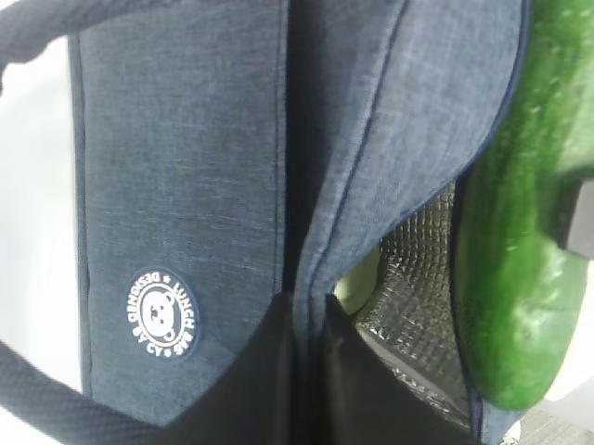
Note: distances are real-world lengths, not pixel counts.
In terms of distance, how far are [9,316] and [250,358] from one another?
0.20 metres

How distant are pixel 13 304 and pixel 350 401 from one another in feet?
0.72

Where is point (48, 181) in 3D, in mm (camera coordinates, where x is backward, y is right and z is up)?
(-234, -126, 13)

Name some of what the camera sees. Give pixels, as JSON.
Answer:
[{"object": "white round logo", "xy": [160, 313]}, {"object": "lunch box", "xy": [361, 279]}]

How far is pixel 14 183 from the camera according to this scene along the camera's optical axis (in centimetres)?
22.6

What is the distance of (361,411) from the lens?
69 millimetres

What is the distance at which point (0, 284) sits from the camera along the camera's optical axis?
22.6 centimetres

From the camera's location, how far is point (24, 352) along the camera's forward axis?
23.5cm

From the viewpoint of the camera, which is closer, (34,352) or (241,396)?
(241,396)

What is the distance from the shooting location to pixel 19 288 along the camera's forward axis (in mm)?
231

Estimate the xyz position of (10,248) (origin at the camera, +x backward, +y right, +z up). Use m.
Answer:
(-0.227, -0.141, -0.021)

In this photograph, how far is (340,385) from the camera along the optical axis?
0.254 feet

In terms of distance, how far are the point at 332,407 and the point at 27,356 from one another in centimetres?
22.3

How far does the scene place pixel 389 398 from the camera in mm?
73

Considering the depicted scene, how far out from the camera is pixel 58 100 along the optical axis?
9.20 inches

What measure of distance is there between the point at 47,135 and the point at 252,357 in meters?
0.20
